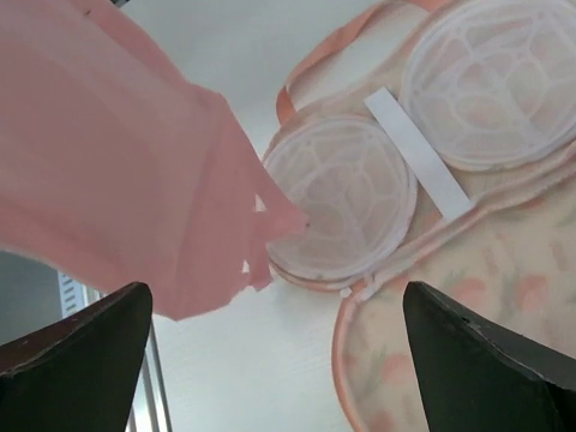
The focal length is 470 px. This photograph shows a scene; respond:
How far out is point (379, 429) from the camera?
1.187 ft

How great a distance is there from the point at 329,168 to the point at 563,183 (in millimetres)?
187

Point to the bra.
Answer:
[60, 142]

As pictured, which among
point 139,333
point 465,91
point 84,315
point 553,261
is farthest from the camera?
point 465,91

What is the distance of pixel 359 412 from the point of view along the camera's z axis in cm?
37.1

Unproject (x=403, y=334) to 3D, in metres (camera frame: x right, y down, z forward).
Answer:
(0.092, 0.094, 0.372)

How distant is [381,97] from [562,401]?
0.377m

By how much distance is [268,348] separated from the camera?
425mm

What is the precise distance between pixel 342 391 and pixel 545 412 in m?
0.327

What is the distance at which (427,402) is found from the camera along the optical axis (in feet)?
0.414

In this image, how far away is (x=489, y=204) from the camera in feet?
1.147

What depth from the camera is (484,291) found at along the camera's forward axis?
0.351 meters

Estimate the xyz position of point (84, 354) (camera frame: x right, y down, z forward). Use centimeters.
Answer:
(-4.3, 2.9, 9.8)

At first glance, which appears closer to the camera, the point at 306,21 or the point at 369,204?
the point at 369,204

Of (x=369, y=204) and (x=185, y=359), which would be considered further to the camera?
(x=185, y=359)

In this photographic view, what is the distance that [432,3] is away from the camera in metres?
0.426

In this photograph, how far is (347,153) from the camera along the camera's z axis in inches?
16.67

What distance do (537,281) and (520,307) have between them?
2.2 cm
